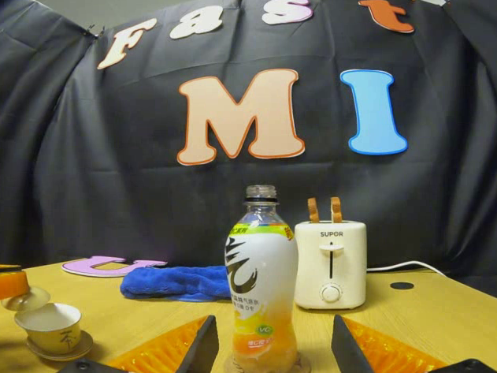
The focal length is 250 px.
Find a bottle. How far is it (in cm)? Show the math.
Pixel: (261, 251)
Endpoints: (229, 281), (294, 281)
Span in pixels = 294 - 229 = 65 px
Real span ≈ 5.4 cm
Distance = focal length * real span / span in pixels = 250 * 5.4 / 65 = 20.8 cm
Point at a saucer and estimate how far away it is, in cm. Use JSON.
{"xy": [87, 342], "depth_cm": 19.7}
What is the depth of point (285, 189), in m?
0.687
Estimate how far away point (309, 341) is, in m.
0.306
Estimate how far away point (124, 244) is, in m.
0.786
